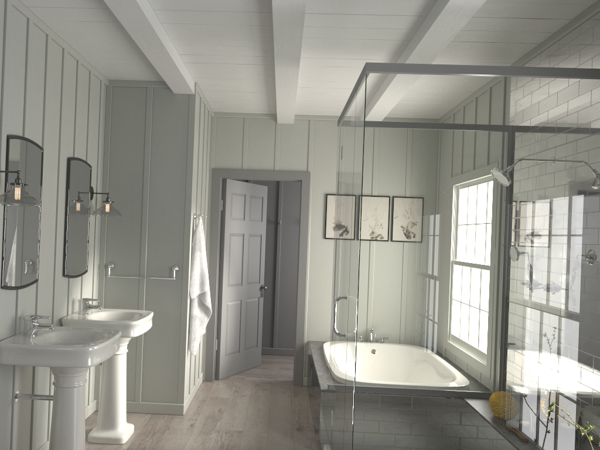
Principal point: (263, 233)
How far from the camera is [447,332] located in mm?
2427

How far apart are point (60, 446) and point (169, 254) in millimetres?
1789

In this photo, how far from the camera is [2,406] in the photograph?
2896 mm

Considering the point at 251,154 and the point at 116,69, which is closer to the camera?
the point at 116,69

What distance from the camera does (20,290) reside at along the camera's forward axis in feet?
9.92

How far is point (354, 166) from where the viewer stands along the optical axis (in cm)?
271

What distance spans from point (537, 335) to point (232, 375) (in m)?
3.73

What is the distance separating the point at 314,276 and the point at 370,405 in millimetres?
2905

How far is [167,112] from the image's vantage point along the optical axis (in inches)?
171

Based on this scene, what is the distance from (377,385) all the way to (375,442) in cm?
27

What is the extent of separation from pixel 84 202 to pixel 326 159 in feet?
8.18

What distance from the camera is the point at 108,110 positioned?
14.3 feet

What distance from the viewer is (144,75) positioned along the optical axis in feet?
13.8

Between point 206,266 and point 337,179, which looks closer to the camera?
point 337,179

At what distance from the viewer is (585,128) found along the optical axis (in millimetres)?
2409

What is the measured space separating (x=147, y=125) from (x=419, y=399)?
121 inches

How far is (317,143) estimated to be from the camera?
533 cm

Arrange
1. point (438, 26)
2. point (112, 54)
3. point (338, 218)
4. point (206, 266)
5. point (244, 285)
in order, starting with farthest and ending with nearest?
point (244, 285) → point (206, 266) → point (112, 54) → point (338, 218) → point (438, 26)

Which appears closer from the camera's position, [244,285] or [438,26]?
[438,26]

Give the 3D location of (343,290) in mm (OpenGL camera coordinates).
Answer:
(460, -330, -2986)

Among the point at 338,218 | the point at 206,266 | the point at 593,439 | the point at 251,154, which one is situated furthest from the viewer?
the point at 251,154

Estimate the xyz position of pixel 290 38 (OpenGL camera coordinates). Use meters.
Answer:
(0.16, 1.14, -3.03)

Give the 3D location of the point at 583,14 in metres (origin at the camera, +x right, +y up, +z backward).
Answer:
(1.70, 1.15, -2.74)
